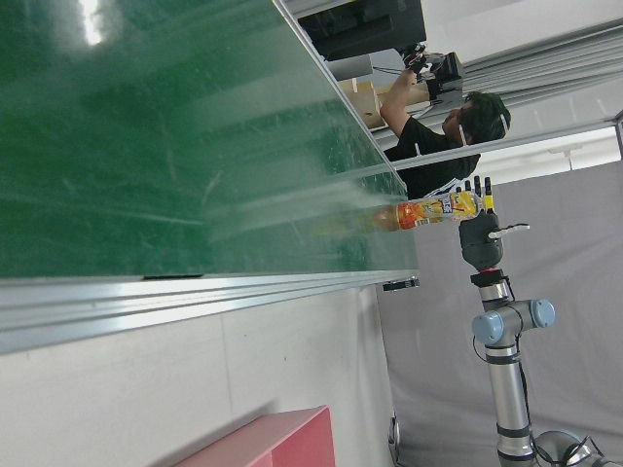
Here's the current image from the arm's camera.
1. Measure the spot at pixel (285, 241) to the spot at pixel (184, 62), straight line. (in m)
about 0.144 m
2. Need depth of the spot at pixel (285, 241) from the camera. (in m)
about 0.329 m
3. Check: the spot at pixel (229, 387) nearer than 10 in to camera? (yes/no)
no
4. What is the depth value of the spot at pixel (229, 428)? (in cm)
about 59.5 cm
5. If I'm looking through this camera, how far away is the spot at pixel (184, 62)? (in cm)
about 22.8 cm
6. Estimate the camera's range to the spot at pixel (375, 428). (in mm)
about 1344 mm
